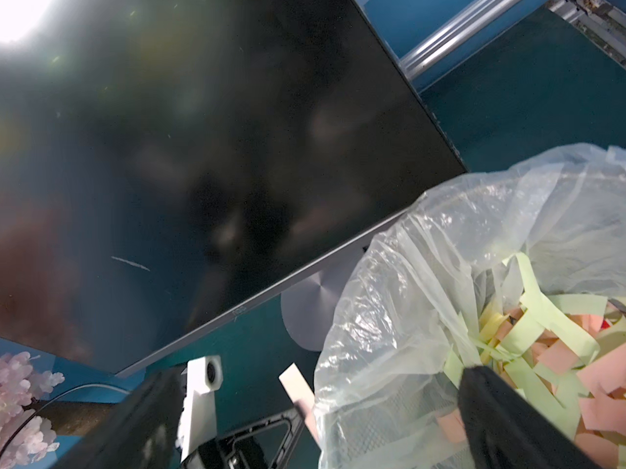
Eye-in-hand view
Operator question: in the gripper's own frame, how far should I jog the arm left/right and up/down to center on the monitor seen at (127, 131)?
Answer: 141 millimeters to the left, then 24 millimeters up
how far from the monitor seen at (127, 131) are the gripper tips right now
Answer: 229 millimeters
